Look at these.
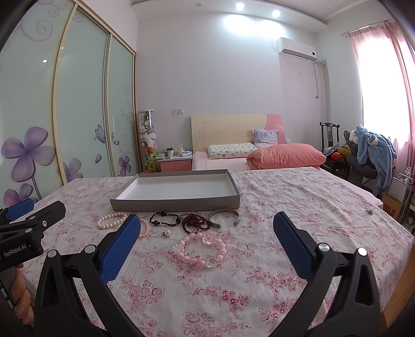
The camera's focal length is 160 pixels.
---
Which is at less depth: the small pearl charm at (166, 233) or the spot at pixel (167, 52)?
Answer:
The small pearl charm at (166, 233).
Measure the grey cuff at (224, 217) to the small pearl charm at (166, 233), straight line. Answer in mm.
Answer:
127 millimetres.
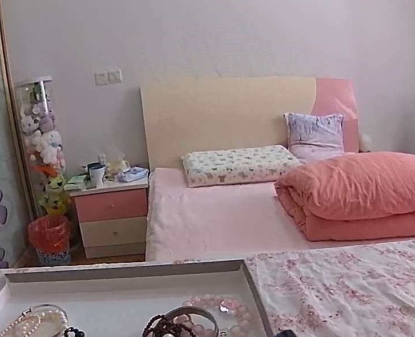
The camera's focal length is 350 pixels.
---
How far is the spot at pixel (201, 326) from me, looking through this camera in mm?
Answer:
336 millimetres.
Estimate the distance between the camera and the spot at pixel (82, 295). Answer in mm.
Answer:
411 millimetres.
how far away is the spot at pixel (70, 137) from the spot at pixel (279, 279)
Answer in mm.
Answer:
2113 millimetres.
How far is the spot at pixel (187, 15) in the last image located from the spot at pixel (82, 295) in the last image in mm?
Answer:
2164 millimetres.
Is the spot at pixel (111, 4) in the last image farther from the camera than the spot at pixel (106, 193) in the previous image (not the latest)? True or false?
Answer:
True.
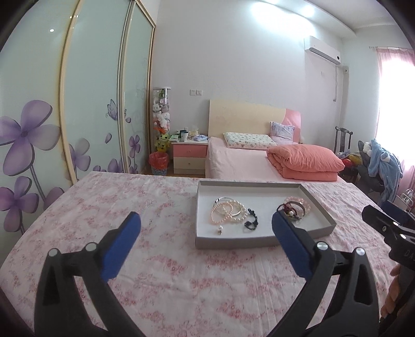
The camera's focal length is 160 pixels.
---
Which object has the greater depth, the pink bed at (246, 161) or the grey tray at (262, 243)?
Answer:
The pink bed.
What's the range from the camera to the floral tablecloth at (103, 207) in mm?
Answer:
340 millimetres.
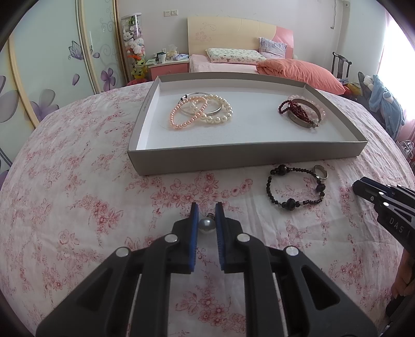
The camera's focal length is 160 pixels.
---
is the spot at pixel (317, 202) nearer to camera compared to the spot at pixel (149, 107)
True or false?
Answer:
True.
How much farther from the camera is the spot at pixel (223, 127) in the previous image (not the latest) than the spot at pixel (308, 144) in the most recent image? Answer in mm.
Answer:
2088 millimetres.
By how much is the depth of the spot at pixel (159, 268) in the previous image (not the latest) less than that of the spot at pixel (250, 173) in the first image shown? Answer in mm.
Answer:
384 millimetres.
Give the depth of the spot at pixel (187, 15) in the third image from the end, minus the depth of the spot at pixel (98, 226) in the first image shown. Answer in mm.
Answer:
1931 millimetres.
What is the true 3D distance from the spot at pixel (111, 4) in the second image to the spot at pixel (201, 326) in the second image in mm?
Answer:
2281 millimetres.
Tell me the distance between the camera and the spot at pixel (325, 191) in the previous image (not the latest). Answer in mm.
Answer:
471 millimetres.
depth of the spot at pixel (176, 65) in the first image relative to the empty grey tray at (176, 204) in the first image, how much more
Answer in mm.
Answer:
1761 millimetres.
